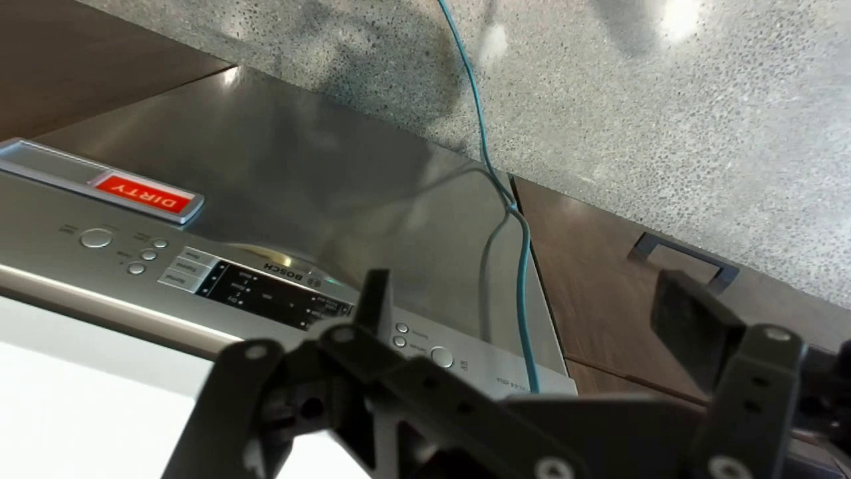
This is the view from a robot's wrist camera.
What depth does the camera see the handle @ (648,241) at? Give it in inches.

Close to 37 in.

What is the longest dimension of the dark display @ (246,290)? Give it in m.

I'd say 0.10 m.

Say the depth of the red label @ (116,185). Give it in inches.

It's roughly 18 in from the lens.

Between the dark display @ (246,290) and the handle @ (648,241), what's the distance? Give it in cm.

Looks like 79 cm.

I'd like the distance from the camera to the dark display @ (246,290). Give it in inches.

Around 16 in.

